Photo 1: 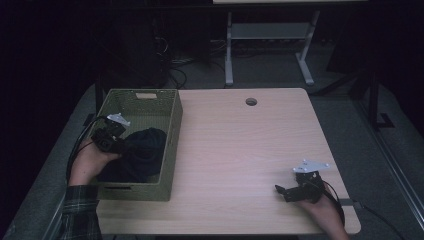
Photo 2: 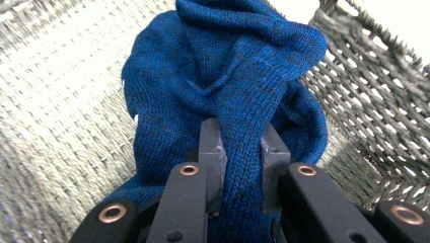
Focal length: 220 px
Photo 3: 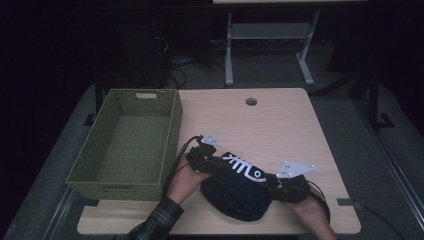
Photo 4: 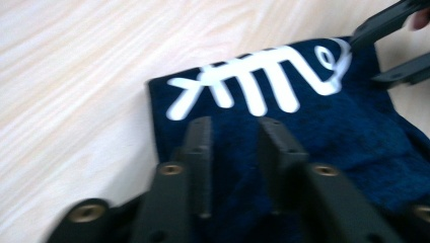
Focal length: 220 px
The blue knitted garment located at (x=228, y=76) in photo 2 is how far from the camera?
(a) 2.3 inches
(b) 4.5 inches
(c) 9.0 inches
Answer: b
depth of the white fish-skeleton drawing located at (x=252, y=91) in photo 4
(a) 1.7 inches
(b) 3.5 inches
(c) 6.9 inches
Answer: c
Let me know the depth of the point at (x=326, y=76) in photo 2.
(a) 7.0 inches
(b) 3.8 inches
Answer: a
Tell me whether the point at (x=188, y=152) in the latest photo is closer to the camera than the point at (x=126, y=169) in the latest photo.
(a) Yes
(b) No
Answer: a
